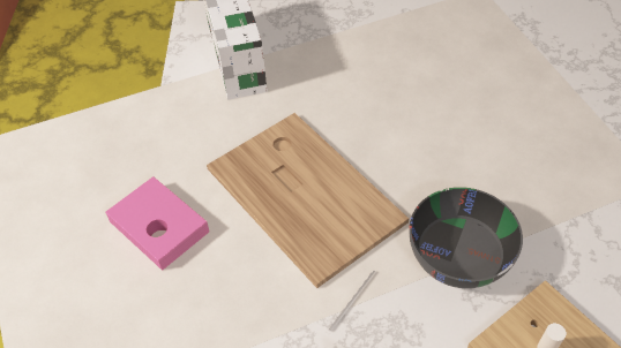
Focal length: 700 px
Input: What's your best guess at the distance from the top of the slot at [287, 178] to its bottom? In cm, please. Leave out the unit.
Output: 0.4
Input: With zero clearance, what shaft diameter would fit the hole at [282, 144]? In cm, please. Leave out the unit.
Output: 2.1
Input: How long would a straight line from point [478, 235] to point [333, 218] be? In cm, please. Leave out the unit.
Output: 14.8
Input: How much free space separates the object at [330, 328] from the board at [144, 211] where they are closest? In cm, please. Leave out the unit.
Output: 16.3
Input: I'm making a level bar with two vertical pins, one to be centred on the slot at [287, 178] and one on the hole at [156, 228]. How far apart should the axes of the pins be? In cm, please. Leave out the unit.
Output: 14.5
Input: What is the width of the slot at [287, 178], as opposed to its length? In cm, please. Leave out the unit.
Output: 1.7
